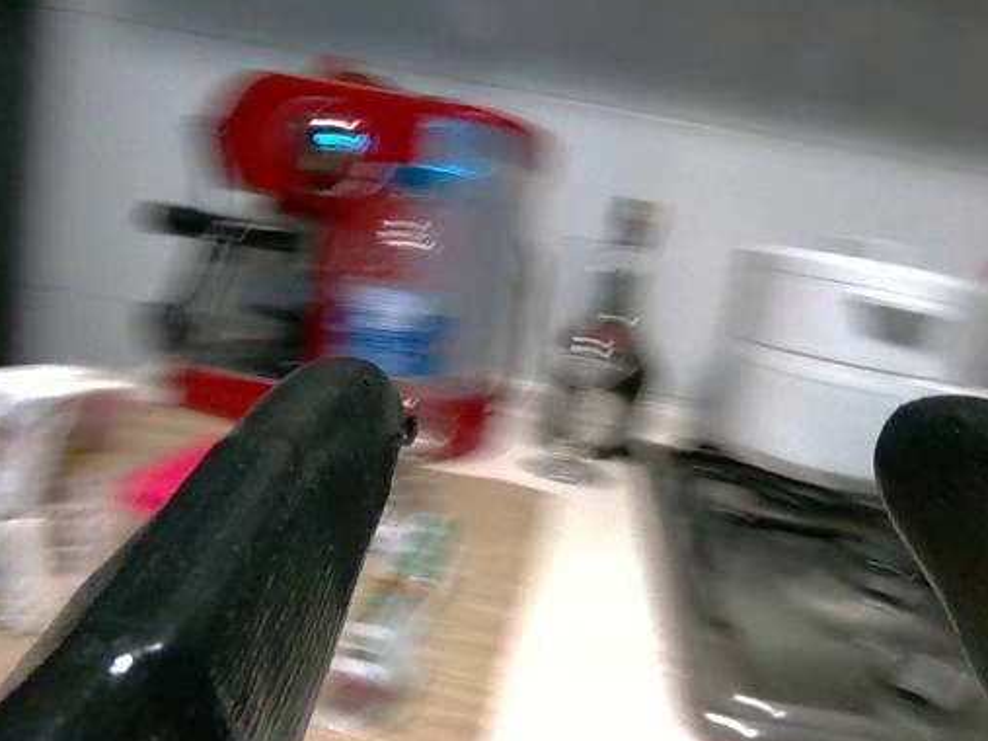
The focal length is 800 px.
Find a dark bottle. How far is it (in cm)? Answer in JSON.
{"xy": [599, 365], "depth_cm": 65.4}
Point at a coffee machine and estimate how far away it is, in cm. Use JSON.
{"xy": [382, 256], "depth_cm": 42.7}
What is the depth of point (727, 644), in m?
0.387
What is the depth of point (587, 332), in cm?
67.8
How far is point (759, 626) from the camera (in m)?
0.411
